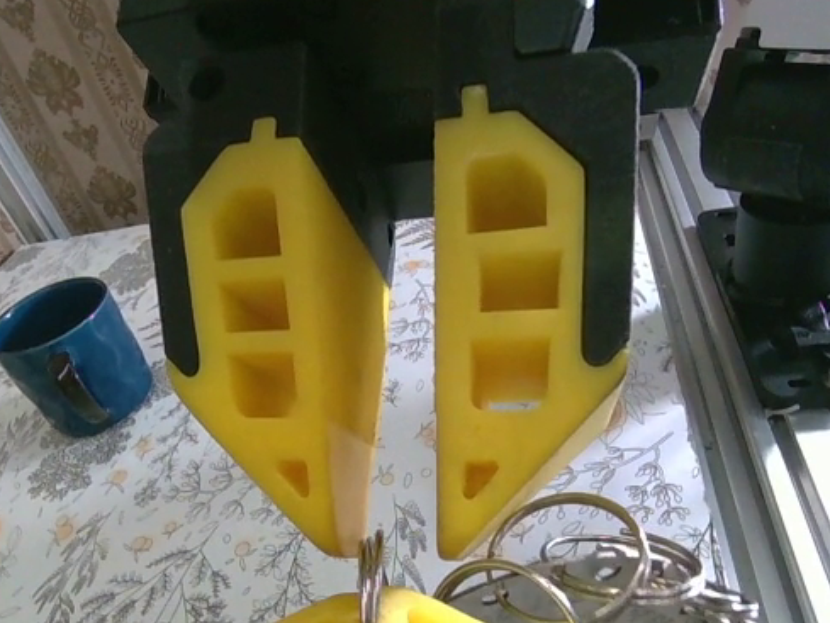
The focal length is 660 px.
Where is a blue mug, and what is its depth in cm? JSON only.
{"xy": [67, 347], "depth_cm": 42.7}
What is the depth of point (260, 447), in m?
0.101
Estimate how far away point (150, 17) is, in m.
0.100
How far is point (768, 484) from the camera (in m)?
0.313
